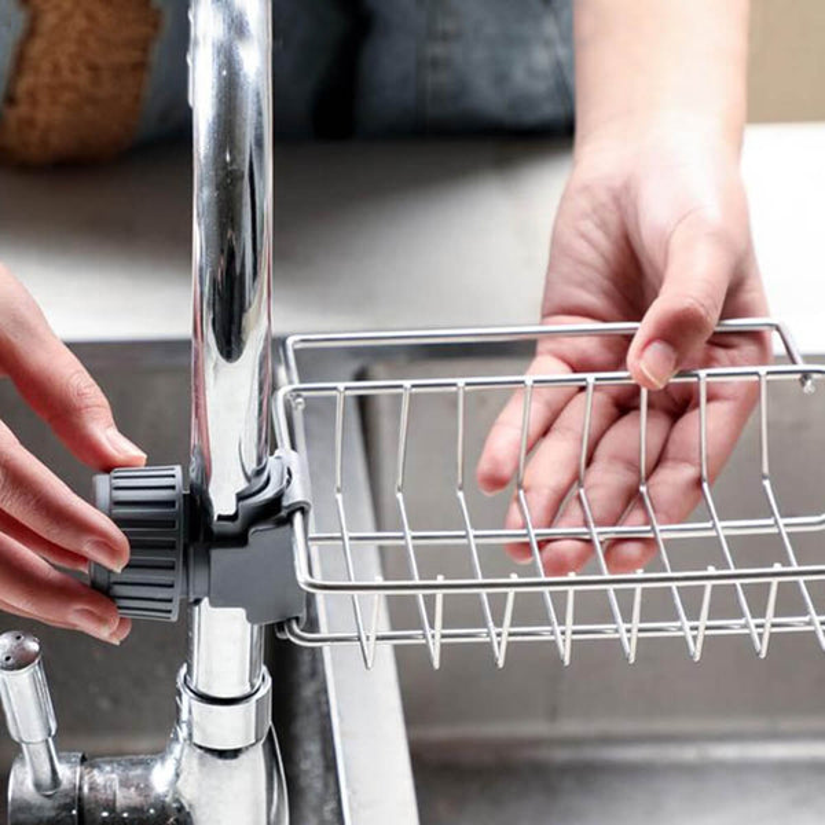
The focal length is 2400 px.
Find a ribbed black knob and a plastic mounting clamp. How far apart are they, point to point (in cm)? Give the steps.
Ribbed black knob: pixel (147, 539), depth ≈ 76.9 cm
Plastic mounting clamp: pixel (204, 543), depth ≈ 77.7 cm
Gap across the image ≈ 1.8 cm
Depth gap = 77.7 − 76.9 = 0.8 cm
Total distance = √(gap across the image² + depth gap²) = √(1.8² + 0.8²) = 2.0 cm
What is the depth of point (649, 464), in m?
0.98
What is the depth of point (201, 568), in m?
0.78
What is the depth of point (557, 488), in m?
0.96
